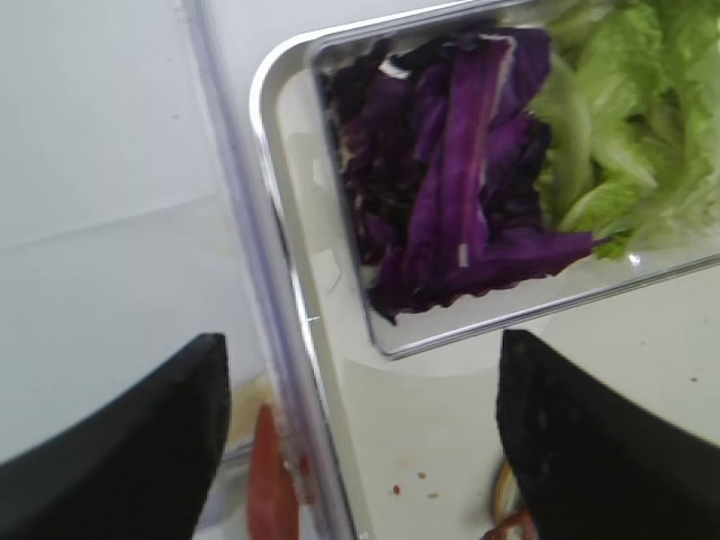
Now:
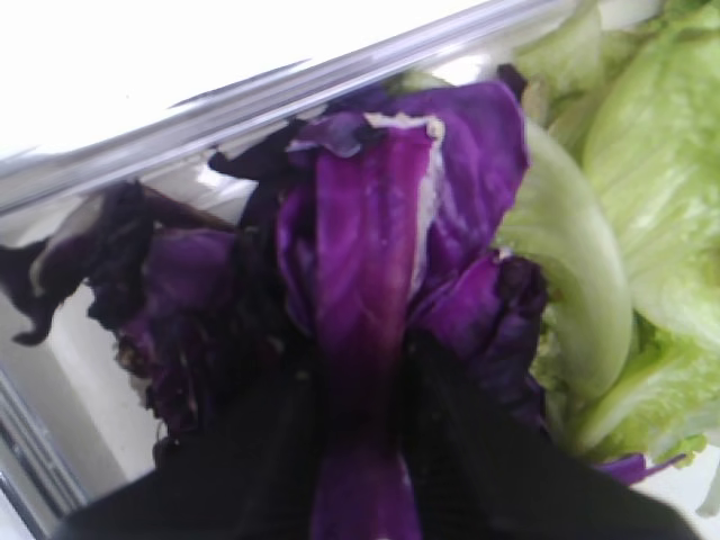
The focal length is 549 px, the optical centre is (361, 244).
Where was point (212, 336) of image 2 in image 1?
[391, 129]
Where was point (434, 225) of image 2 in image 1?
[502, 91]
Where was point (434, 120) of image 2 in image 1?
[510, 37]
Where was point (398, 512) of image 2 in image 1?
[470, 226]
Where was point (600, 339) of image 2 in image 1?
[575, 161]
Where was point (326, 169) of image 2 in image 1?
[458, 53]
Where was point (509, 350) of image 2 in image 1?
[529, 164]
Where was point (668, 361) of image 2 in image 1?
[608, 182]
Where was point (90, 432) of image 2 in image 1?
[295, 201]
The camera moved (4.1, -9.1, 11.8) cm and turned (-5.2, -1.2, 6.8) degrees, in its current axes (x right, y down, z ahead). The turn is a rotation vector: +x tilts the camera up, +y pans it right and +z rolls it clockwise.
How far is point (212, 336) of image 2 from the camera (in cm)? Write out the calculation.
Same point in image 1: (391, 129)
Lens distortion: small
Corrected for the turn = (391, 129) rotated by (5.2, 1.2, -6.8) degrees = (386, 72)
Parallax in y = 72 − 336 = -264 px
Pixels from centre = 72 − 244 = -172 px
Depth = (focal length × move down − pixels from centre × move ahead) / parallax = (549 × (-9.1) − (-172) × 11.8) / (-264) = (-4995.9 − (-2029.6)) / (-264) = -2966.3 / (-264) = 11.2 cm
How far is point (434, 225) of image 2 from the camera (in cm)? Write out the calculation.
Same point in image 1: (502, 91)
Lens distortion: small
Corrected for the turn = (502, 91) rotated by (5.2, 1.2, -6.8) degrees = (496, 18)
Parallax in y = 18 − 225 = -207 px
Pixels from centre = 18 − 244 = -226 px
Depth = (focal length × move down − pixels from centre × move ahead) / parallax = (549 × (-9.1) − (-226) × 11.8) / (-207) = (-4995.9 − (-2666.8)) / (-207) = -2329.1 / (-207) = 11.3 cm
